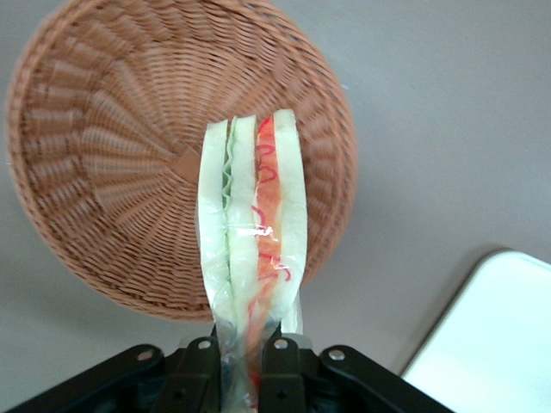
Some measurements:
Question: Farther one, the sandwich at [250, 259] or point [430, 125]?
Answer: Point [430, 125].

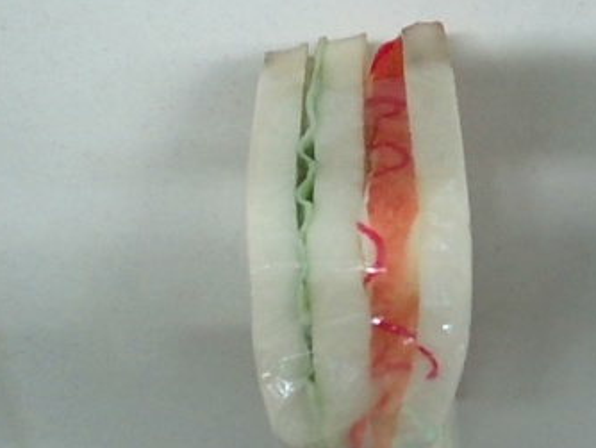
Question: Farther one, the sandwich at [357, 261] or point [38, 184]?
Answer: Point [38, 184].

